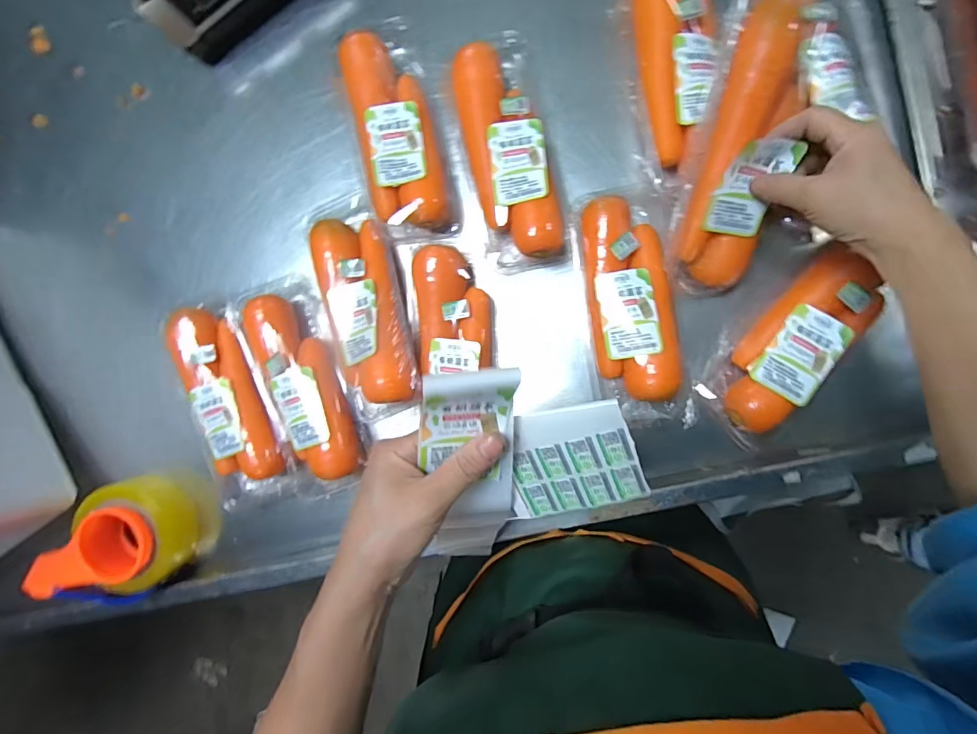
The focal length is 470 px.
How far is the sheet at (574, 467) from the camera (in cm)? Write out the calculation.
Endpoints: (513, 469), (636, 447)
True size ~ 8.0 cm
Apparent size = sqrt((636 - 513)**2 + (469 - 447)**2) = 125 px
Distance from the camera = focal length * true size / apparent size = 470 * 8.0 / 125 = 30.1 cm
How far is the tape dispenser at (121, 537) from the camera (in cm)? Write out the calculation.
Endpoints: (24, 576), (221, 527)
True size ~ 23.3 cm
Apparent size = sqrt((221 - 24)**2 + (576 - 527)**2) = 203 px
Distance from the camera = focal length * true size / apparent size = 470 * 23.3 / 203 = 53.9 cm
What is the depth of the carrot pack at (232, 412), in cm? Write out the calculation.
Endpoints: (186, 306), (261, 495)
True size ~ 22.2 cm
Apparent size = sqrt((261 - 186)**2 + (495 - 306)**2) = 203 px
Distance from the camera = focal length * true size / apparent size = 470 * 22.2 / 203 = 51.4 cm
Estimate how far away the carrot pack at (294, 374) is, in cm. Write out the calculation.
Endpoints: (267, 285), (334, 492)
True size ~ 23.1 cm
Apparent size = sqrt((334 - 267)**2 + (492 - 285)**2) = 218 px
Distance from the camera = focal length * true size / apparent size = 470 * 23.1 / 218 = 49.8 cm
